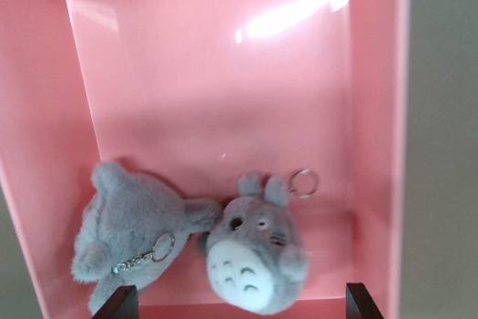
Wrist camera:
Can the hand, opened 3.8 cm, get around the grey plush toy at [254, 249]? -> no
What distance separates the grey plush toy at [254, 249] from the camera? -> 26.4 cm
